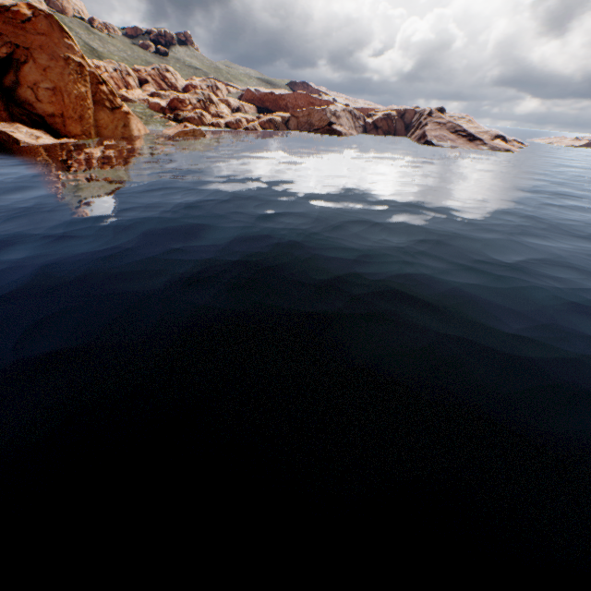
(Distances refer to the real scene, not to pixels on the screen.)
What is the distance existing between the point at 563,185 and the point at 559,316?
4988 cm

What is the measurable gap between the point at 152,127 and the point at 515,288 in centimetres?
9084

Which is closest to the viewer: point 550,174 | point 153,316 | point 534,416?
point 534,416

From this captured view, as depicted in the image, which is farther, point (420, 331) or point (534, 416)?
point (420, 331)

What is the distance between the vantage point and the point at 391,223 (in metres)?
27.2

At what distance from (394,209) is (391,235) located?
316 inches

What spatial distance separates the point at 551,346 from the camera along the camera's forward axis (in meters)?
13.8

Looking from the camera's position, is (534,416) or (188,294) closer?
(534,416)

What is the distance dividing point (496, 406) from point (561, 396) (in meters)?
3.01

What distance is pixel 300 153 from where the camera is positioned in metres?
59.5

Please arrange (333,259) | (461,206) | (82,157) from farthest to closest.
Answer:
1. (82,157)
2. (461,206)
3. (333,259)

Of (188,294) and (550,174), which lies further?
(550,174)

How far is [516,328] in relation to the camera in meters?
14.8

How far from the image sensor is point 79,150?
152 feet

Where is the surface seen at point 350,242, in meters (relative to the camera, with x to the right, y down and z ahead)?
(4.21, -4.07, 22.64)

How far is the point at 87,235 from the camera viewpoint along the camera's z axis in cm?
2064

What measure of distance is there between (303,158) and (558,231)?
40.4 m

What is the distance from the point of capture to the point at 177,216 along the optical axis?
24.8m

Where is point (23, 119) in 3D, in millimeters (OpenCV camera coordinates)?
(-46591, -30138, 50625)

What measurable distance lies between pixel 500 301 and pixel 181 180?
112 feet

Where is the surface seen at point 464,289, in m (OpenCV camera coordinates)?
(10.11, -0.36, 17.73)

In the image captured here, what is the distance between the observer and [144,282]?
16.1 m

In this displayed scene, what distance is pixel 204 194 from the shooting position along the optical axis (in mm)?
30891
